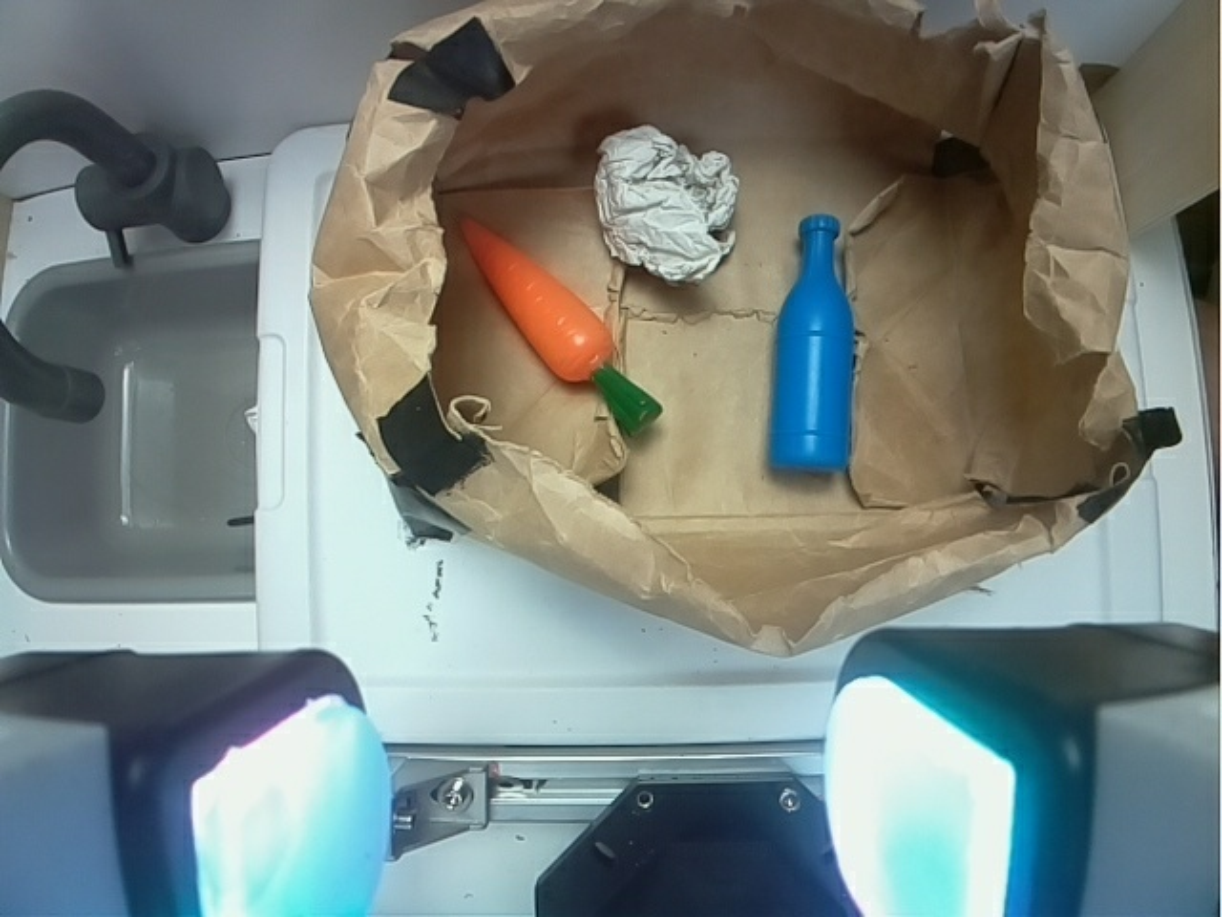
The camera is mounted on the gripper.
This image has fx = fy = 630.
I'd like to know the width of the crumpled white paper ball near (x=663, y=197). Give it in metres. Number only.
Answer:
0.06
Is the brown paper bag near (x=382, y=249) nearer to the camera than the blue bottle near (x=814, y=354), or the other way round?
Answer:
brown paper bag
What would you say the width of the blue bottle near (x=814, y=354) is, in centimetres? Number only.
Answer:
3
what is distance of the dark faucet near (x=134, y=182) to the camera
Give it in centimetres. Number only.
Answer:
28
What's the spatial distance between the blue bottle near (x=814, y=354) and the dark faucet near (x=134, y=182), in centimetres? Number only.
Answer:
32
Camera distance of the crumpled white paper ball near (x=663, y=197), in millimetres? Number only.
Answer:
247
